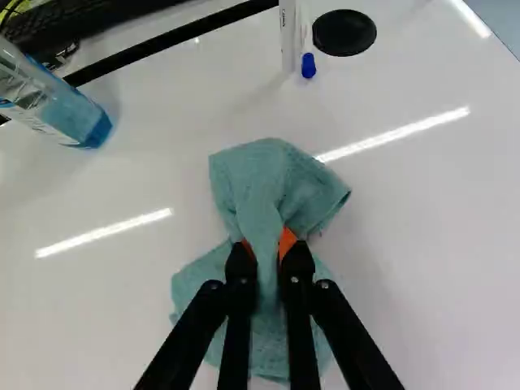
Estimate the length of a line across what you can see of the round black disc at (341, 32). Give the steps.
Real size ≈ 8.7 cm
Edges: (312, 32), (376, 32)
Size in the image = 376 − 312 = 64 px
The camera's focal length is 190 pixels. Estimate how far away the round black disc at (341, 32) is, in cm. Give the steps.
Distance = focal length × real size ÷ size in the image = 190 × 8.7 ÷ 64 = 25.8 cm
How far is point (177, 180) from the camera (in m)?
0.24
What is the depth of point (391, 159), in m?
0.22
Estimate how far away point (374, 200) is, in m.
0.21
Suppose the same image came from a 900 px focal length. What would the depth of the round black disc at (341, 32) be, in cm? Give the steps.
Distance = focal length × real size ÷ size in the image = 900 × 8.7 ÷ 64 = 122.3 cm
